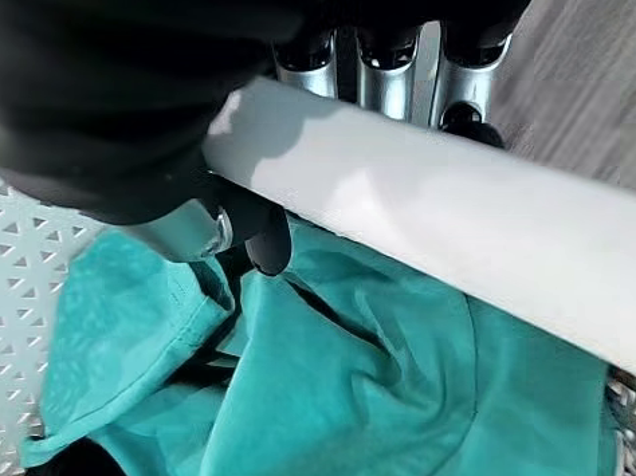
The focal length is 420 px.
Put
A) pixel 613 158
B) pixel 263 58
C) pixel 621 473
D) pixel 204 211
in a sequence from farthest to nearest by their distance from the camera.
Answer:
pixel 613 158
pixel 621 473
pixel 204 211
pixel 263 58

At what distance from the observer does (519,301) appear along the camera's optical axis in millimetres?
70

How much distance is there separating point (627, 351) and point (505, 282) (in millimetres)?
21

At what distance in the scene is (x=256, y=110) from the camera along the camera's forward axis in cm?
9.0

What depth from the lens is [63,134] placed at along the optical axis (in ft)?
0.193

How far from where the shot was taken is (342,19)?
0.089 metres

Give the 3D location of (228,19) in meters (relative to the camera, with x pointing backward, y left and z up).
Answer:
(-0.059, 0.012, 0.029)

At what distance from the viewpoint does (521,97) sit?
0.723m

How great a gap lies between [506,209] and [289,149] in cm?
4.3

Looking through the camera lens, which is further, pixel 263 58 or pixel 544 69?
pixel 544 69

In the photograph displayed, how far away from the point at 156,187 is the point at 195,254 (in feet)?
0.102

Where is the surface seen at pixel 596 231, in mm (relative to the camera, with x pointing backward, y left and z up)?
(-63, -43, 1)

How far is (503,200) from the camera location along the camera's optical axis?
0.229 ft

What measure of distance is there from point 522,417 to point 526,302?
90 mm

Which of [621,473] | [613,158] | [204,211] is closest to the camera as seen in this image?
[204,211]

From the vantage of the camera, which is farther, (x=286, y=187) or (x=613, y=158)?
(x=613, y=158)

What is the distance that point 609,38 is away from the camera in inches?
24.56

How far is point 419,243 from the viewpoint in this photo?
7.6cm

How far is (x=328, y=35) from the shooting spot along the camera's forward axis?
0.332 feet

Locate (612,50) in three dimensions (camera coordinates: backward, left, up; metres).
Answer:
(-0.619, -0.440, 0.281)

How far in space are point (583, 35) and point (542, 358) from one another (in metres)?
0.709

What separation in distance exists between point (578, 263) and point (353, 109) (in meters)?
0.051

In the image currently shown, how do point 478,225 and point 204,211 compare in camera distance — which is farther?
point 204,211
